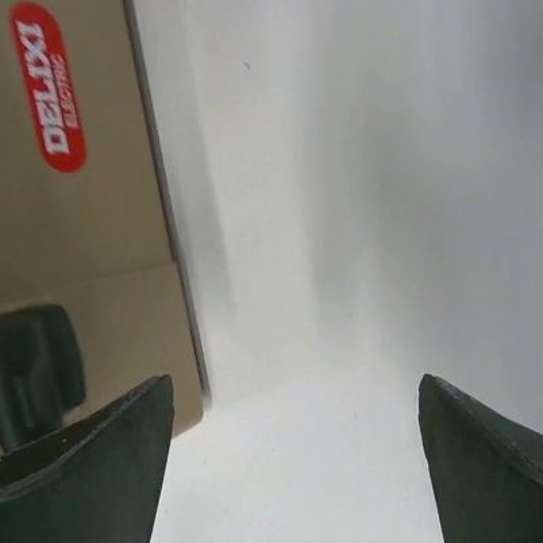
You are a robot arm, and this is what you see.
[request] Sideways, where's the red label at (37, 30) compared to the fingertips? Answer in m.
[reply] left: 0.125
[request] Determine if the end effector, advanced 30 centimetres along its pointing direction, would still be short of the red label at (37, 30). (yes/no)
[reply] No
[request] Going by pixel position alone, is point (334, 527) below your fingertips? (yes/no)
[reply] Yes
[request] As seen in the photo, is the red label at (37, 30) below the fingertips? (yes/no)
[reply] No
